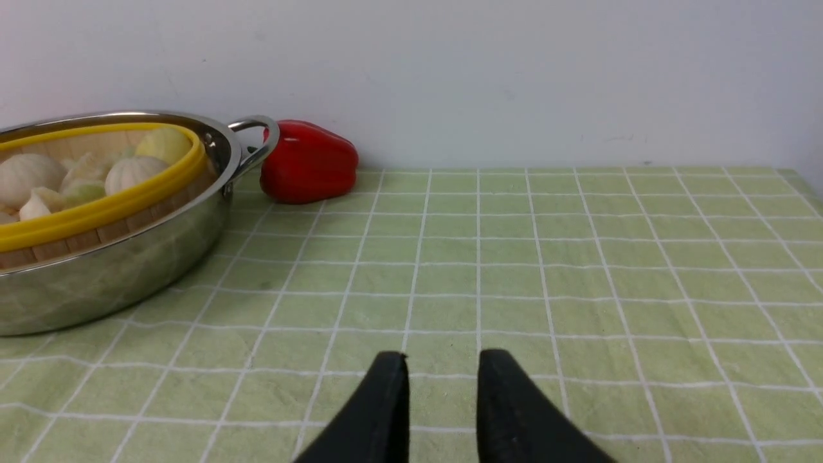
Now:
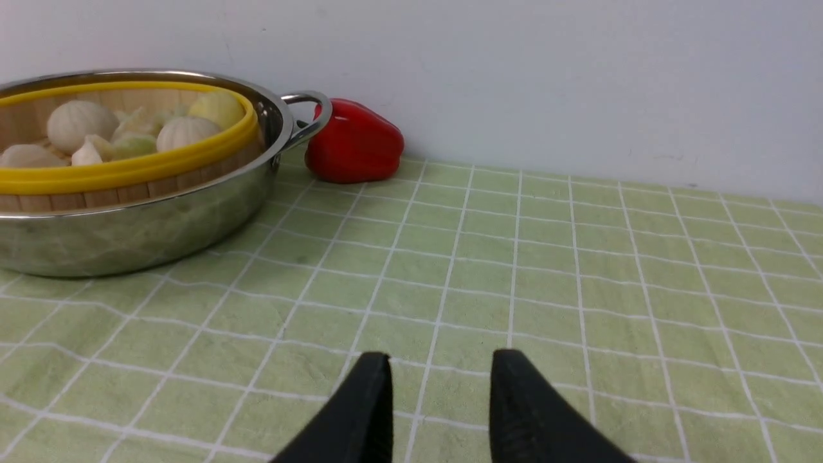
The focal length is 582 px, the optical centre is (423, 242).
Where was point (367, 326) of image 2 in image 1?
[336, 344]
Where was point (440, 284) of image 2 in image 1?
[406, 292]
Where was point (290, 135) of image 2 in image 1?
[240, 162]
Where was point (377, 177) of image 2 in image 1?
[336, 193]
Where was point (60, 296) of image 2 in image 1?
[22, 353]
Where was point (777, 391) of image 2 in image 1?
[744, 355]
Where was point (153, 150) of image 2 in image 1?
[102, 195]
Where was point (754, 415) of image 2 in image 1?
[723, 381]
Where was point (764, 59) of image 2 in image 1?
[697, 31]
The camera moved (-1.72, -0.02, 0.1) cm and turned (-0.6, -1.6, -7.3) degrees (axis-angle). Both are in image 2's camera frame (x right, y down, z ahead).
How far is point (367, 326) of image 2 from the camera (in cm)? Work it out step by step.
In image 1: (336, 344)
Lens distortion: small
With the camera's turn undone = (336, 344) rotated by (0.6, 1.6, 7.3) degrees = (341, 327)
Disparity in x = 341 - 367 = -26 px
Pixels from centre = 341 - 423 = -82 px
Depth = (focal length · move right - pixels from centre · move ahead) / disparity = (582 · (-1.72) - (-82) · 0.1) / (-26) = (-1001.04 - (-8.2)) / (-26) = -992.84 / (-26) = 38.2 cm
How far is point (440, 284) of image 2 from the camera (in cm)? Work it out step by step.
In image 1: (406, 292)
Lens distortion: small
With the camera's turn undone = (406, 292) rotated by (0.6, 1.6, 7.3) degrees = (416, 284)
Disparity in x = 416 - 440 = -24 px
Pixels from centre = 416 - 423 = -7 px
Depth = (focal length · move right - pixels from centre · move ahead) / disparity = (582 · (-1.72) - (-7) · 0.1) / (-24) = (-1001.04 - (-0.7)) / (-24) = -1000.34 / (-24) = 41.7 cm
